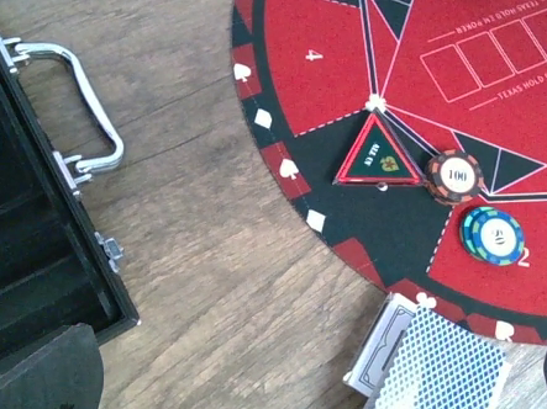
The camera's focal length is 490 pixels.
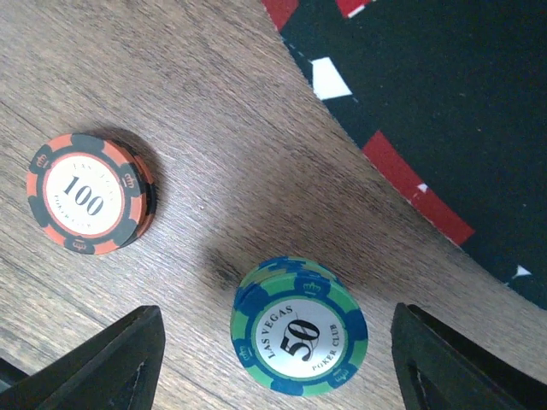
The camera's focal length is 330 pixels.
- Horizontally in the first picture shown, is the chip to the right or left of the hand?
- Right
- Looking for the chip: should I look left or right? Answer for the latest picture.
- Left
